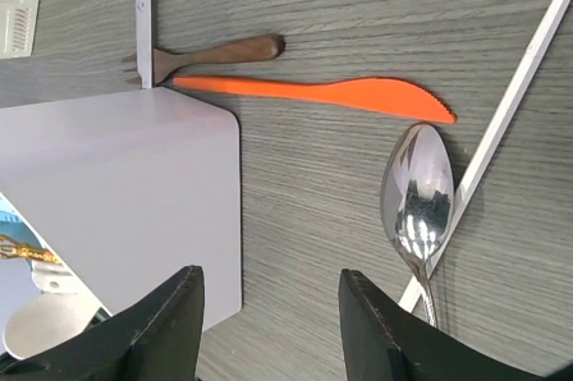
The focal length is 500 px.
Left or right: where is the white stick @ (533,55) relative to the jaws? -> Right, no doubt.
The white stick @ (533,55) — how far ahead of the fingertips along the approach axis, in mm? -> About 55mm, forward only.
